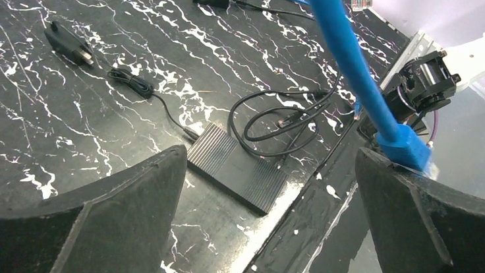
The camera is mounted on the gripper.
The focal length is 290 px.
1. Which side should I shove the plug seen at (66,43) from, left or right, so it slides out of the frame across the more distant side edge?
Left
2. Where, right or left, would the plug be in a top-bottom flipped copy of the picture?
Left
